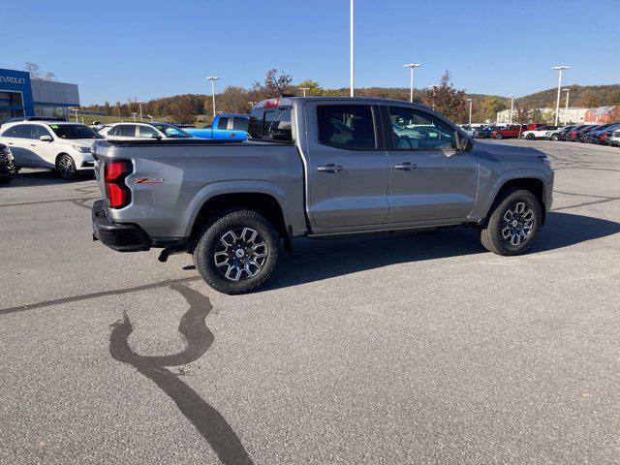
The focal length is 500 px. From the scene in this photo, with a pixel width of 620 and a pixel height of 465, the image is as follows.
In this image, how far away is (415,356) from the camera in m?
3.61

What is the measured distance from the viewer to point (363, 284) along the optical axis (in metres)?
5.22

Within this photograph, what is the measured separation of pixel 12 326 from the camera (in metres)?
4.11

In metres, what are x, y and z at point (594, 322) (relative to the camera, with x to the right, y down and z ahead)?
(2.43, 0.76, 4.25)

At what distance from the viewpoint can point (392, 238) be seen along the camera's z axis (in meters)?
7.34

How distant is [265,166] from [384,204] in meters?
1.42

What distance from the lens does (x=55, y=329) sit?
404 centimetres

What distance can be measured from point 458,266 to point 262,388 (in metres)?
3.40

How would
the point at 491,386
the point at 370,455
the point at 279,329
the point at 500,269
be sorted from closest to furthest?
the point at 370,455
the point at 491,386
the point at 279,329
the point at 500,269

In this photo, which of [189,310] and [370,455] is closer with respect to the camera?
[370,455]

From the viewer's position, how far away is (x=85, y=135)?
596 inches

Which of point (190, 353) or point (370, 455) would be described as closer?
point (370, 455)

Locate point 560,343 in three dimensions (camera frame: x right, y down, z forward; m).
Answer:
(1.93, 0.86, 3.84)

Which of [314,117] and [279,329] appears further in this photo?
[314,117]

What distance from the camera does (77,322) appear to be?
13.8 ft

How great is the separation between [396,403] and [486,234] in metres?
3.73

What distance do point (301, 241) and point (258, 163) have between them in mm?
2578

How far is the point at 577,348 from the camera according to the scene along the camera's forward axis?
3.76m

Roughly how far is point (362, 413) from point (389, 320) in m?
1.42

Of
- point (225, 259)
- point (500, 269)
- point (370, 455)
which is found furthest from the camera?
point (500, 269)

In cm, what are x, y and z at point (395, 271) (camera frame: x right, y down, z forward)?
(98, 45, 566)

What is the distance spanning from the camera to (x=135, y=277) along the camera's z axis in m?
5.43

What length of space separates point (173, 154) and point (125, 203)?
61cm
